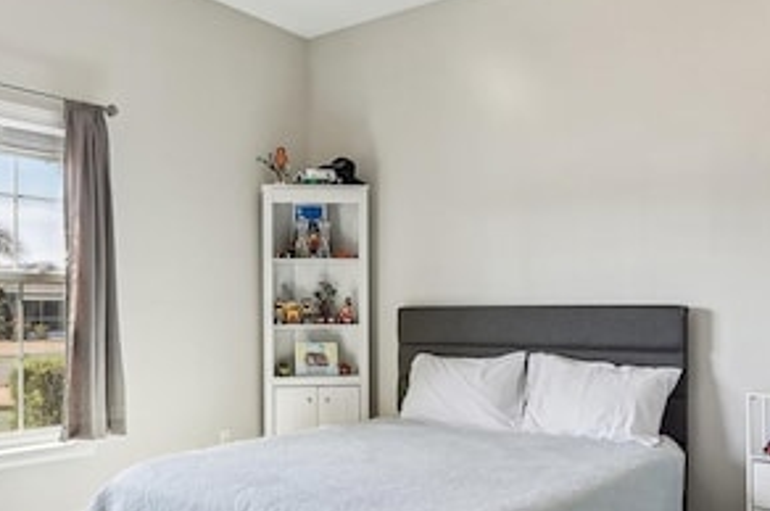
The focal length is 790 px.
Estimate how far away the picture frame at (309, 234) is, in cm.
500.8
